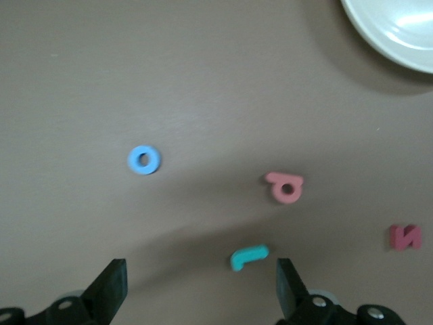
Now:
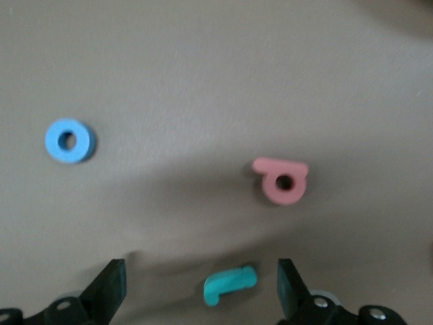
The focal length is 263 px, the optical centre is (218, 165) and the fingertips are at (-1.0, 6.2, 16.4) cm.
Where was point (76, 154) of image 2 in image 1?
[148, 168]
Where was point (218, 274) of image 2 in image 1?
[242, 249]
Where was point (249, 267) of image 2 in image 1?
[263, 244]
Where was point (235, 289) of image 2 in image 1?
[253, 259]
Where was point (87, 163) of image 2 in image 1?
[155, 174]
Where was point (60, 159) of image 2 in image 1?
[137, 172]
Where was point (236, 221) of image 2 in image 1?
[254, 214]
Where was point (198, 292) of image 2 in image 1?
[228, 262]
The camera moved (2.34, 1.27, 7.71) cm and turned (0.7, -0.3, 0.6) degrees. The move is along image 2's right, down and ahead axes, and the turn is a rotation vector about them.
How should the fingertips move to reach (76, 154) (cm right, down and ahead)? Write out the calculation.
Same point in image 1: (148, 168)
Lens distortion: small
Corrected for the turn = (148, 168) rotated by (-0.7, 0.3, -0.6) degrees = (150, 172)
Disparity in x = 150 - 76 = 74 px
Pixels from centre = 150 - 218 = -68 px
Depth = (focal length · move right - pixels from centre · move ahead) / disparity = (263 · 2.34 - (-68) · 7.71) / 74 = (615.42 - (-524.28)) / 74 = 1139.7 / 74 = 15.4 cm
Right of the camera = (x - centre x) · depth / focal length = (76 - 218) · 15.4 / 263 = -8.3 cm
Down from the camera = (y - centre y) · depth / focal length = (154 - 165) · 15.4 / 263 = -0.6 cm
Offset = (right, down, depth) - fingertips = (-8.3, -0.6, 15.4) - (-1.0, 6.2, 16.4) = (-7.3, -6.8, -1.0) cm
Between the fingers? no
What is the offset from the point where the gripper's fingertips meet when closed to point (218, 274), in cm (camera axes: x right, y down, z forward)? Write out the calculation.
Same point in image 1: (242, 249)
Lens distortion: small
Corrected for the turn = (242, 249) rotated by (-0.7, 0.3, -0.6) degrees = (244, 252)
Disparity in x = 244 - 218 = 26 px
Pixels from centre = 244 - 218 = 26 px
Depth = (focal length · move right - pixels from centre · move ahead) / disparity = (263 · 2.34 - 26 · 7.71) / 26 = (615.42 - 200.46) / 26 = 414.96 / 26 = 16.0 cm
Right of the camera = (x - centre x) · depth / focal length = (218 - 218) · 16.0 / 263 = 0.0 cm
Down from the camera = (y - centre y) · depth / focal length = (274 - 165) · 16.0 / 263 = 6.6 cm
Offset = (right, down, depth) - fingertips = (0.0, 6.6, 16.0) - (-1.0, 6.2, 16.4) = (1.0, 0.4, -0.4) cm
Between the fingers? yes
